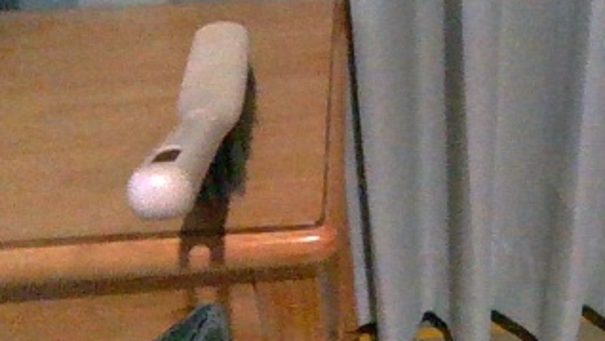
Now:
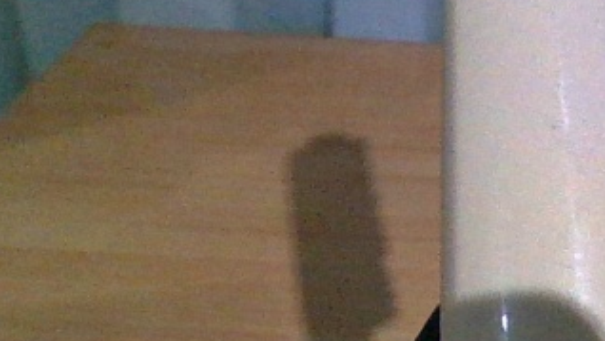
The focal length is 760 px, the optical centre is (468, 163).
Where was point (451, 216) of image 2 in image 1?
moved
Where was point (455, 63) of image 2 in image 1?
moved
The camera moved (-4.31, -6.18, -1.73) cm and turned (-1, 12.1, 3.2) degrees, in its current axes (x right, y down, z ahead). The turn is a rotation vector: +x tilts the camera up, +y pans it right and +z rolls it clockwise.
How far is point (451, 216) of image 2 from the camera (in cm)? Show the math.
In image 1: it moved, so can't triangulate
Depth ≈ 8.2 cm
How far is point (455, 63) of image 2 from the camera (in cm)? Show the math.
In image 1: it moved, so can't triangulate
Depth ≈ 8.9 cm
